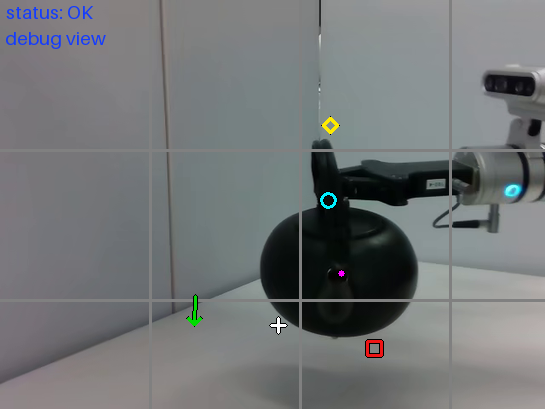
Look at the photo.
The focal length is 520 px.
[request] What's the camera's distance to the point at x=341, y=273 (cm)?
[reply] 38.2
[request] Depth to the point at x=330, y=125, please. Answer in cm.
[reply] 95.4
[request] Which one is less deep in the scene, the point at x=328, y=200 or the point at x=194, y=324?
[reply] point at x=328, y=200
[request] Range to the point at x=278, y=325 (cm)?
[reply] 61.3
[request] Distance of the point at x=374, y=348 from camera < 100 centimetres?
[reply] Yes.
